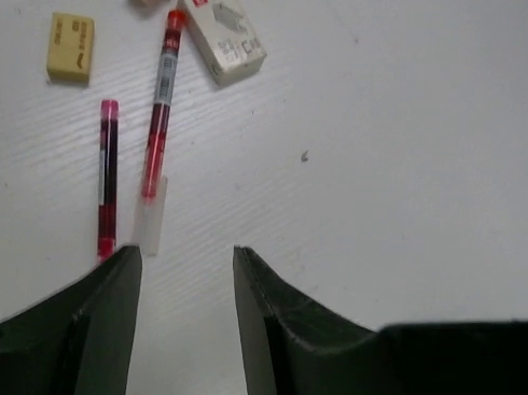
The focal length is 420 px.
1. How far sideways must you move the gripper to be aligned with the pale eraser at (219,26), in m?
right 0.016
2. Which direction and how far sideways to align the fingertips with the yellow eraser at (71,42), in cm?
left 6.4
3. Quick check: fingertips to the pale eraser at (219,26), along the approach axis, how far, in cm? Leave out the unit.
14.9
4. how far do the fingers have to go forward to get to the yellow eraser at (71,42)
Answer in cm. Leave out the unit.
12.8
